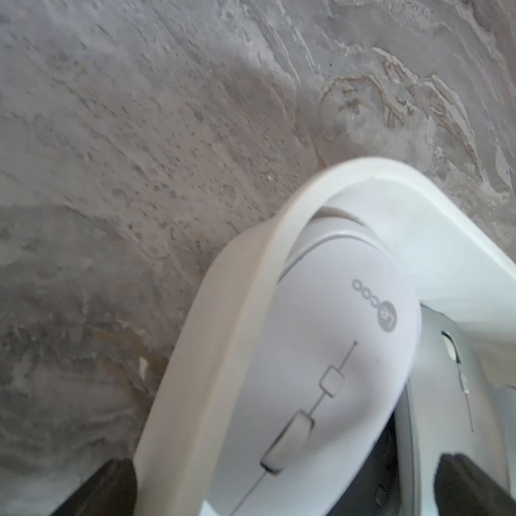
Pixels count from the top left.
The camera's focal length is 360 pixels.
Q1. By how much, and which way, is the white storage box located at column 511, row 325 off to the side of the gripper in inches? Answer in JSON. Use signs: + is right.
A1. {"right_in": 4.3}

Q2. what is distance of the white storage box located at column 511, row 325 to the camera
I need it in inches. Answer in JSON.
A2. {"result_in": 6.9}

